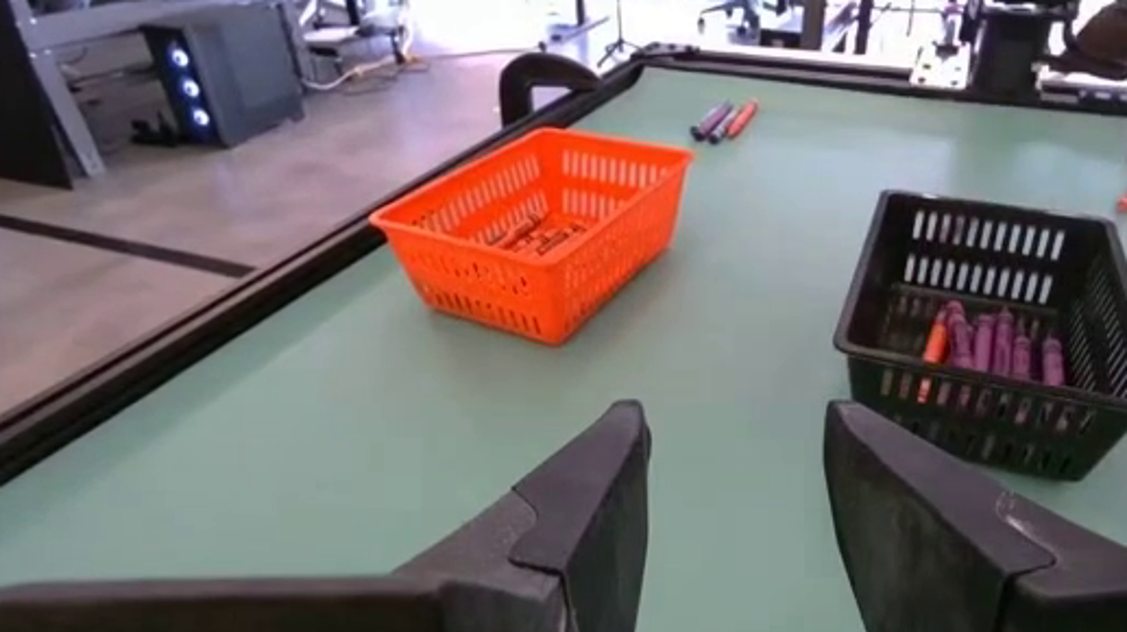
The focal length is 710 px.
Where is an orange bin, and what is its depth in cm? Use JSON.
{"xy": [526, 234], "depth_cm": 46.5}
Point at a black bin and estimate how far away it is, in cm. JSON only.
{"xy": [997, 256], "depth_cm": 38.8}
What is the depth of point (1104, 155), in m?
0.60
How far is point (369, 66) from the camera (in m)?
3.45
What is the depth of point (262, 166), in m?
2.49
